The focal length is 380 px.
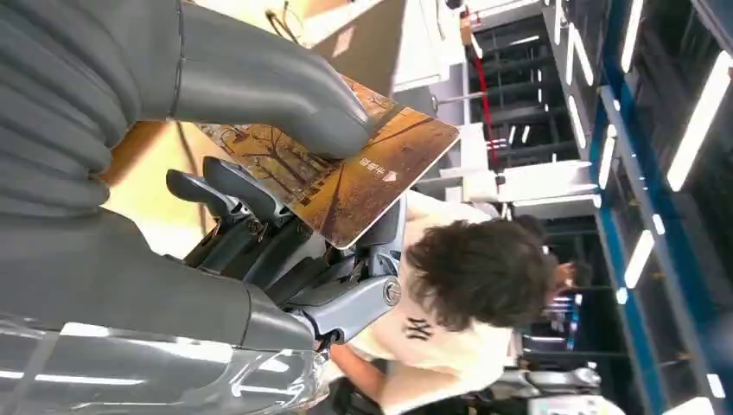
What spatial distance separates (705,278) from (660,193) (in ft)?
3.772

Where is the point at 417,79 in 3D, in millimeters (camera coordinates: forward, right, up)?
(804, 110, 283)

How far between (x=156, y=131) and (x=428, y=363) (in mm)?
776

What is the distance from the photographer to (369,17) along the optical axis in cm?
55.3

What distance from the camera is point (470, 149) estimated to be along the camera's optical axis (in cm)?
574.7

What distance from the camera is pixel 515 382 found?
1.934 meters

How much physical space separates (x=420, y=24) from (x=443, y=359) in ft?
2.392

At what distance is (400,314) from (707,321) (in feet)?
13.233

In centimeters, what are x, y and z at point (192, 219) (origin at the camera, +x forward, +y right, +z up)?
(44.9, -21.0, -1.0)

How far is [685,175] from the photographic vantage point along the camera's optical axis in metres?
3.487

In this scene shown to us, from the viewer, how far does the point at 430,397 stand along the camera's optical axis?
3.048 feet

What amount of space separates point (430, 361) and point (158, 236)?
2.322ft

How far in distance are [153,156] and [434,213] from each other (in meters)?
0.717

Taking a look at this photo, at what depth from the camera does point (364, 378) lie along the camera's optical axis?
3.400ft

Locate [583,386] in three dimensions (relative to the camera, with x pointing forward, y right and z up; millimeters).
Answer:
(1791, 1045, -848)

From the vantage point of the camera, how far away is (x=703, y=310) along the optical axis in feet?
11.453

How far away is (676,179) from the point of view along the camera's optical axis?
363.2 cm

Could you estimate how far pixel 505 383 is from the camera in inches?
76.90
